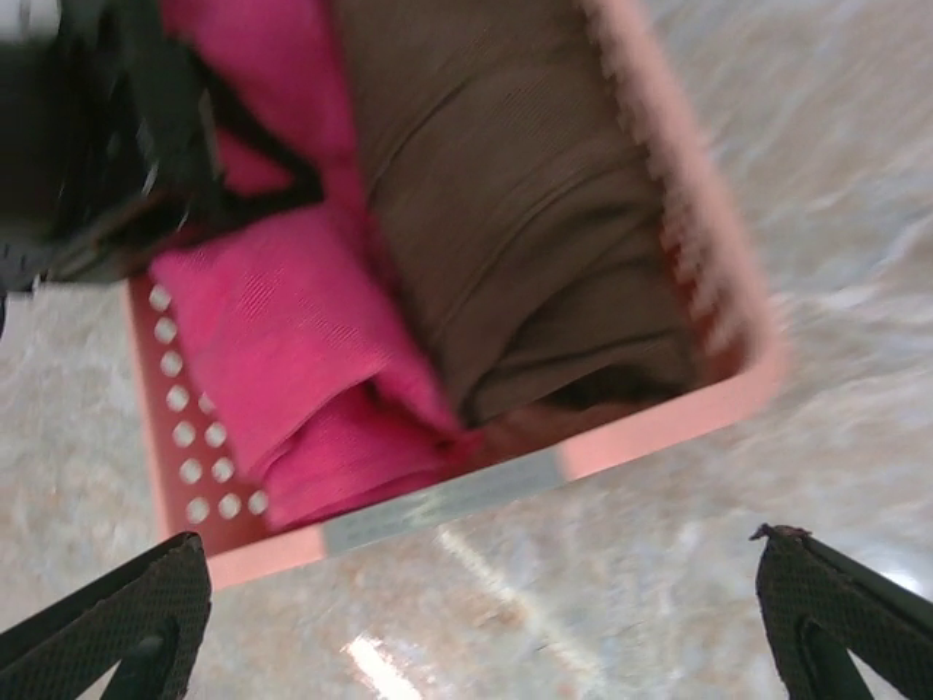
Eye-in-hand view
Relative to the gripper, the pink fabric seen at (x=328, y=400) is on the left.
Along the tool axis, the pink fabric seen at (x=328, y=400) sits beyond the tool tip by 77mm.
